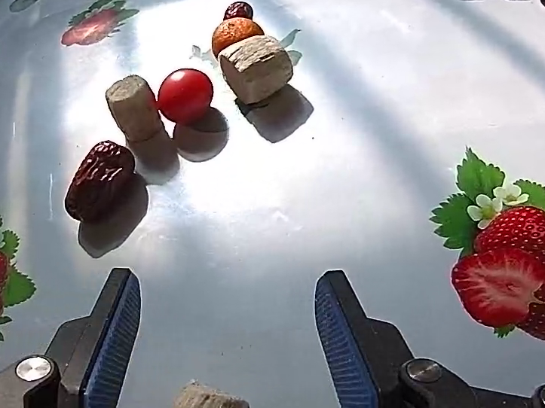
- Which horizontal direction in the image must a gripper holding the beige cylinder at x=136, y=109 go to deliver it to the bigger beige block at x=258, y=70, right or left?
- right
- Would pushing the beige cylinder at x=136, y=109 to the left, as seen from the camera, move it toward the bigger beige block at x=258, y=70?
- no
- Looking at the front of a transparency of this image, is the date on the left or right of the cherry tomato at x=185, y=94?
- left
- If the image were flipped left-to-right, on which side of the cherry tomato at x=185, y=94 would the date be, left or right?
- right
